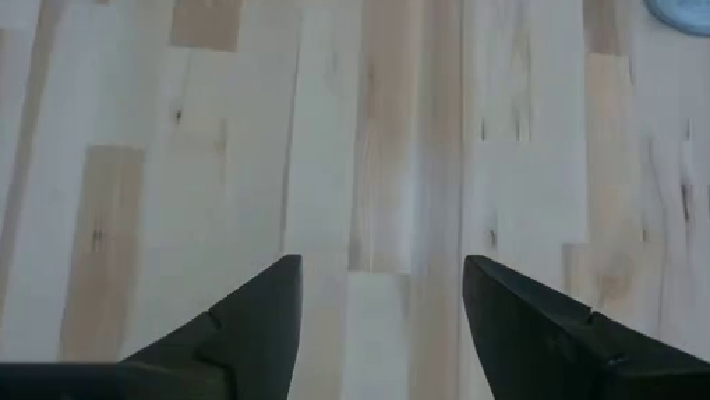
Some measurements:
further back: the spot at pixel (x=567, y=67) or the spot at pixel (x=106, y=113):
the spot at pixel (x=567, y=67)
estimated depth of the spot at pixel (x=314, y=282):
300 millimetres
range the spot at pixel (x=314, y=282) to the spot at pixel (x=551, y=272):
168 millimetres
